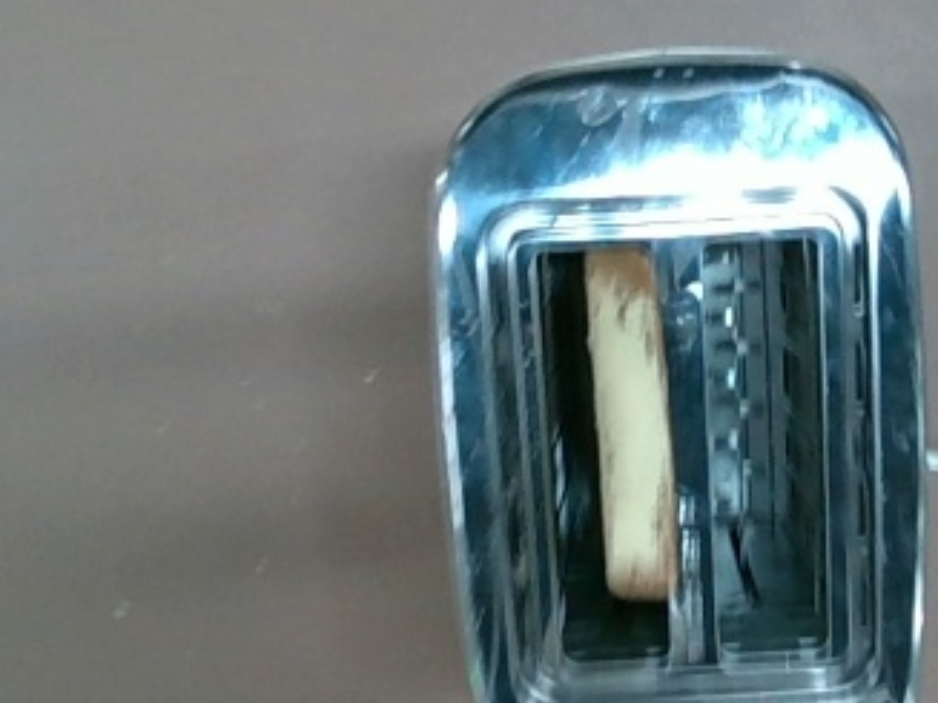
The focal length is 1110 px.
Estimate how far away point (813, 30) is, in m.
0.509
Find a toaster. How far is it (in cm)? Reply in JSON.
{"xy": [672, 672], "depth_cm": 36.6}
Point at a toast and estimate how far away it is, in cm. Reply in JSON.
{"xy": [629, 423], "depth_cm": 34.9}
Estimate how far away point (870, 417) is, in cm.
35.4
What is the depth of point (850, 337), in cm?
35.1
